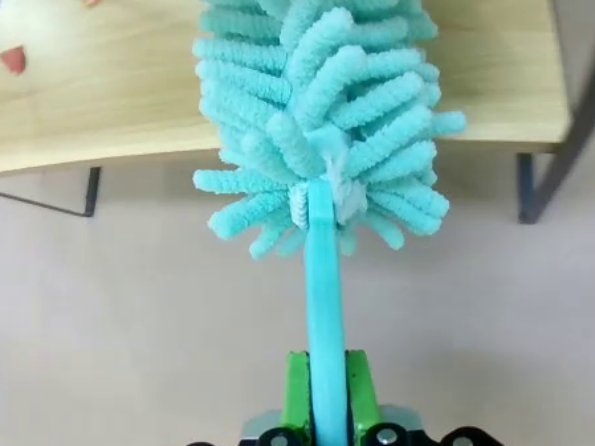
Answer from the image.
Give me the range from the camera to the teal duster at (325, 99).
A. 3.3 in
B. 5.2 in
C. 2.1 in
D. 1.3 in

B

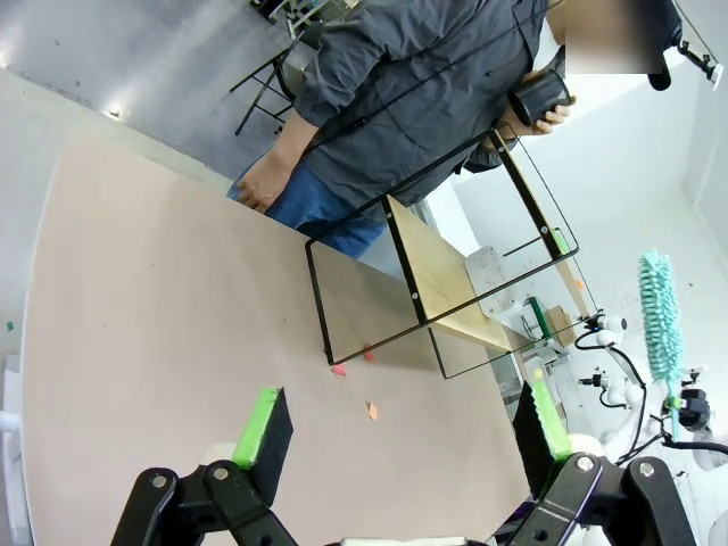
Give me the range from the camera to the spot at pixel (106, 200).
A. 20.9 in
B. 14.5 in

B

